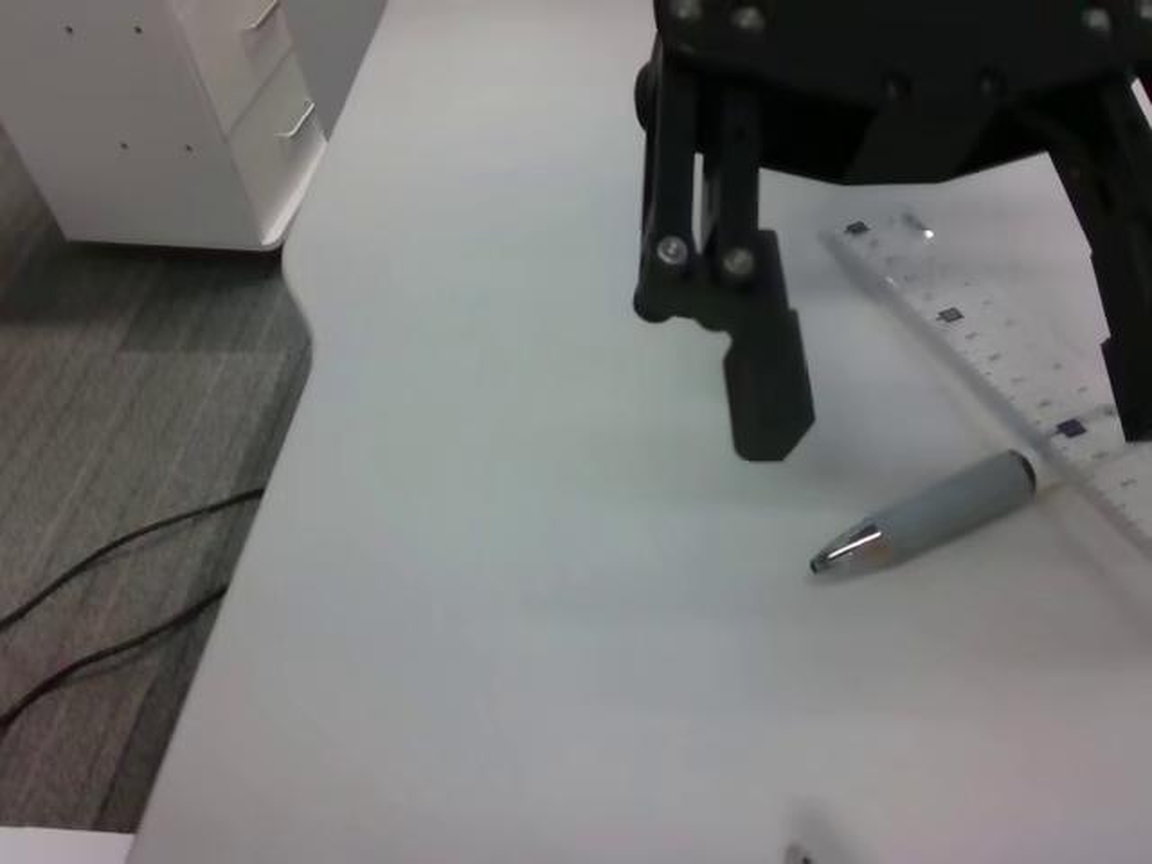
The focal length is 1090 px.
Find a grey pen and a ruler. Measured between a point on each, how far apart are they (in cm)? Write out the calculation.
Grey pen: at (994, 486), depth ≈ 24.8 cm
Ruler: at (1050, 395), depth ≈ 26.5 cm
Difference across the image ≈ 2.9 cm
Depth difference = 26.5 − 24.8 = 1.7 cm
Straight-line distance = √(difference across the image² + depth difference²) = √(2.9² + 1.7²) = 3.4 cm
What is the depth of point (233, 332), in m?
1.52
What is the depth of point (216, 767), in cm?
22.9
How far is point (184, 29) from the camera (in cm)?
130.2
